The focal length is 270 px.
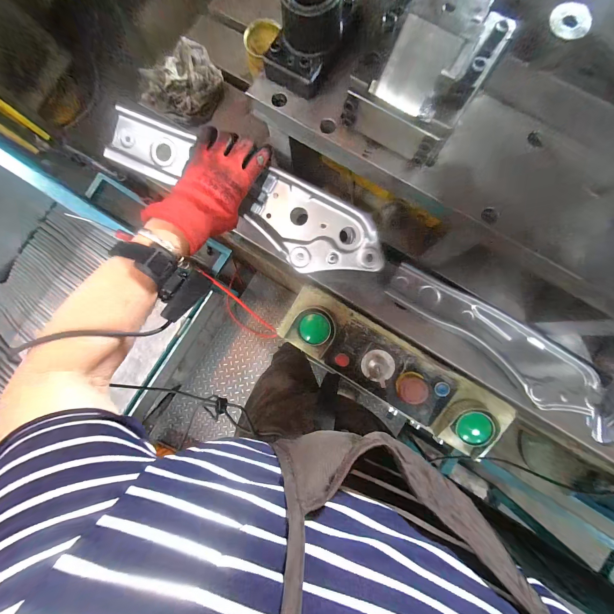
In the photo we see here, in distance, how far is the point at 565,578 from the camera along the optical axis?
775 mm

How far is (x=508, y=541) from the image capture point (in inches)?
32.93

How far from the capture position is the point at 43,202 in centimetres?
97.4

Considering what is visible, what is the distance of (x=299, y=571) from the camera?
0.507ft

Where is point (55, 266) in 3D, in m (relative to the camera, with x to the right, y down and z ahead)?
(-1.012, -0.163, 1.099)

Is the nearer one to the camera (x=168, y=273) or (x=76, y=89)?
(x=168, y=273)

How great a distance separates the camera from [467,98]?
0.294m

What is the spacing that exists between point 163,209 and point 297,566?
34.8 cm

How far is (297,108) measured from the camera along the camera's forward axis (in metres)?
0.375

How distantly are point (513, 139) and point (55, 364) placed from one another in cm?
58.9

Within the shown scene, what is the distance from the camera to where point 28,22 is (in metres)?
1.611

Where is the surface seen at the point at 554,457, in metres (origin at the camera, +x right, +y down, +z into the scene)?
(1.373, 0.834, 1.518)

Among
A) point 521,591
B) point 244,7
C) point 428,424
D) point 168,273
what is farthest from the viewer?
point 244,7

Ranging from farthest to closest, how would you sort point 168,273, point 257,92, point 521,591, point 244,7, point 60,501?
point 244,7 → point 257,92 → point 168,273 → point 521,591 → point 60,501

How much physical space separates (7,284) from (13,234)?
189mm

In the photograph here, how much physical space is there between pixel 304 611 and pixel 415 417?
0.516 m

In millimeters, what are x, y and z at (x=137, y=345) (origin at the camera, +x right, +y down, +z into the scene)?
(-631, 142, 1018)

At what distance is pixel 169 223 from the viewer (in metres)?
0.318

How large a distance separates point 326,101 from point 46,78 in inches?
98.29

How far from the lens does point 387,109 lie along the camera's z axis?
0.317 m

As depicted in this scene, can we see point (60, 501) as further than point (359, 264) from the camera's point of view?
No

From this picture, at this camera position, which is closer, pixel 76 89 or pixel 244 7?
pixel 244 7

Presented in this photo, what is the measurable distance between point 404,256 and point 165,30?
87.46 inches
